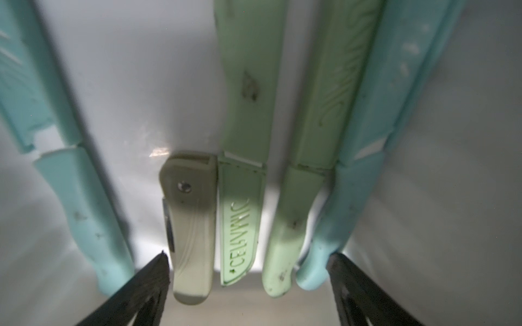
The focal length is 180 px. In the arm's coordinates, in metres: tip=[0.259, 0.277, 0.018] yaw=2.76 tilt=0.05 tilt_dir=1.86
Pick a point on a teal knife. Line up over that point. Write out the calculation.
Teal knife: pixel (84, 209)
Going straight down, the gripper lands at: (254, 264)
Gap right in the picture ≈ -0.070 m
Gap up in the picture ≈ 0.037 m
Picture right, in the arm's axes = (cos(yaw), sin(yaw)) = (cos(2.76), sin(2.76)) = (-0.928, 0.372)
Picture up, in the arm's axes = (-sin(yaw), cos(yaw)) = (-0.372, -0.928)
Move = gap right · picture right + gap up · picture up = -0.070 · (-0.928, 0.372) + 0.037 · (-0.372, -0.928) = (0.051, -0.060) m
New position = tip + move = (0.259, 0.277) + (0.051, -0.060) = (0.310, 0.217) m
Distance to move = √(0.051² + (-0.060)²) = 0.079 m
Lined up to begin with (within 0.02 m)? 0.079 ≥ 0.02, so no
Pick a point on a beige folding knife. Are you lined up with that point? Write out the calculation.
Beige folding knife: pixel (192, 240)
Going straight down, the gripper lands at: (254, 264)
Gap right in the picture ≈ -0.028 m
Gap up in the picture ≈ 0.023 m
Picture right, in the arm's axes = (cos(yaw), sin(yaw)) = (cos(2.76), sin(2.76)) = (-0.928, 0.372)
Picture up, in the arm's axes = (-sin(yaw), cos(yaw)) = (-0.372, -0.928)
Move = gap right · picture right + gap up · picture up = -0.028 · (-0.928, 0.372) + 0.023 · (-0.372, -0.928) = (0.017, -0.032) m
New position = tip + move = (0.259, 0.277) + (0.017, -0.032) = (0.276, 0.245) m
Distance to move = √(0.017² + (-0.032)²) = 0.036 m
Lined up (within 0.02 m)? 0.036 ≥ 0.02, so no
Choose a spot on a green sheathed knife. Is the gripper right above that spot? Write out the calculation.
Green sheathed knife: pixel (240, 225)
Going straight down, the gripper lands at: (254, 264)
Gap right in the picture ≈ -0.007 m
Gap up in the picture ≈ 0.027 m
Picture right, in the arm's axes = (cos(yaw), sin(yaw)) = (cos(2.76), sin(2.76)) = (-0.928, 0.372)
Picture up, in the arm's axes = (-sin(yaw), cos(yaw)) = (-0.372, -0.928)
Move = gap right · picture right + gap up · picture up = -0.007 · (-0.928, 0.372) + 0.027 · (-0.372, -0.928) = (-0.004, -0.028) m
New position = tip + move = (0.259, 0.277) + (-0.004, -0.028) = (0.255, 0.249) m
Distance to move = √((-0.004)² + (-0.028)²) = 0.028 m
Lined up (within 0.02 m)? 0.028 ≥ 0.02, so no
